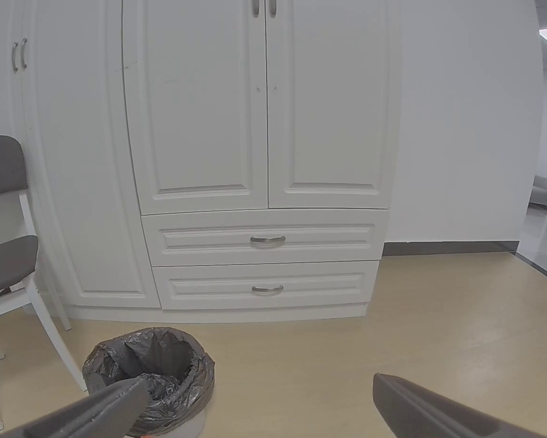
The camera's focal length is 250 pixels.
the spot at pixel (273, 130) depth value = 678 millimetres.
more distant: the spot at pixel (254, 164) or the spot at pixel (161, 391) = The spot at pixel (254, 164).
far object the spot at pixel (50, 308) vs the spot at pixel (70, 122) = The spot at pixel (50, 308).
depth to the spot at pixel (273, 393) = 590 millimetres.
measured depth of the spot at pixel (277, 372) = 664 millimetres.
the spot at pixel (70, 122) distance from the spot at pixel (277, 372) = 1008 millimetres.
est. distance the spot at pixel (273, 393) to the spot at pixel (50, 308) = 1013 millimetres.
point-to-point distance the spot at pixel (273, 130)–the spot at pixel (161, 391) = 704 millimetres.
